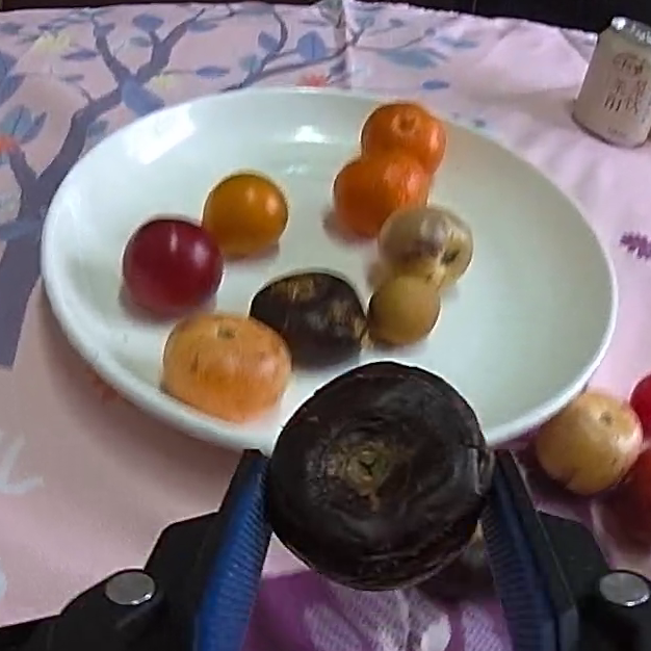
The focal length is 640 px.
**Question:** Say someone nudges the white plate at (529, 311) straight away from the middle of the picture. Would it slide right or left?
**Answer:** Right.

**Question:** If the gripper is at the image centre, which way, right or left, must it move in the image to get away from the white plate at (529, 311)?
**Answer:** Left.

